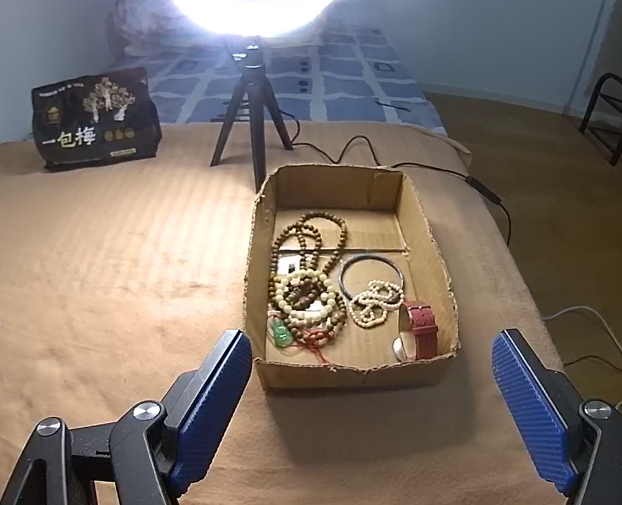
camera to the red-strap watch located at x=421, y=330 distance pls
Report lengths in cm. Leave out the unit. 28.6
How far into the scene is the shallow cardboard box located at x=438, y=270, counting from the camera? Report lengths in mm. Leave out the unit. 339
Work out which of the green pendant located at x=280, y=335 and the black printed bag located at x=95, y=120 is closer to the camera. green pendant
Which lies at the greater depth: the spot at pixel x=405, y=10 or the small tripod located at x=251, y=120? spot at pixel x=405, y=10
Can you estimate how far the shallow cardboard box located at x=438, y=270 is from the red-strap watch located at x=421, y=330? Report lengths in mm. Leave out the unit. 77
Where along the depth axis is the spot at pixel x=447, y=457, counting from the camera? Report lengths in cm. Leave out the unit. 26.5
